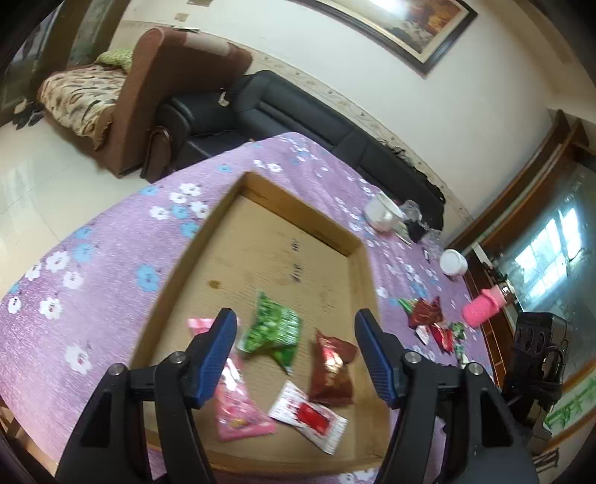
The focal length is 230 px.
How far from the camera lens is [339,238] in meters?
0.334

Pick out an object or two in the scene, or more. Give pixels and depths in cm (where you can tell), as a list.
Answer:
- shallow brown cardboard box (178, 275): 15.5 cm
- purple flowered bench (93, 260)
- green packet (271, 329): 16.4 cm

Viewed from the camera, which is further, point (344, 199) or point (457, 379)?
point (344, 199)

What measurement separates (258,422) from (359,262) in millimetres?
252

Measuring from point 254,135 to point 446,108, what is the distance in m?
1.459

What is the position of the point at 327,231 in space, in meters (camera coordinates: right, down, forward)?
(0.046, -0.030, 0.329)

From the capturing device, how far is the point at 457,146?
4.449ft

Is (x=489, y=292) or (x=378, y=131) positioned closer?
(x=489, y=292)

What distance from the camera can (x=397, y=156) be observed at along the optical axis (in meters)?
1.475

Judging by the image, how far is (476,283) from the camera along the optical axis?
3.737ft

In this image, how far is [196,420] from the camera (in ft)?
0.356

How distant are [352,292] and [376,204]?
0.872 ft

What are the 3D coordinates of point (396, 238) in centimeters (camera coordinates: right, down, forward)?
(24.5, -3.3, 52.4)

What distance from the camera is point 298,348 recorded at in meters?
0.196

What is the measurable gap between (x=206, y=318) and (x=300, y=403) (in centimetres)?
9.9

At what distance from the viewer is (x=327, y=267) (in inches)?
11.87

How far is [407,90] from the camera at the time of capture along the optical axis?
1.235m
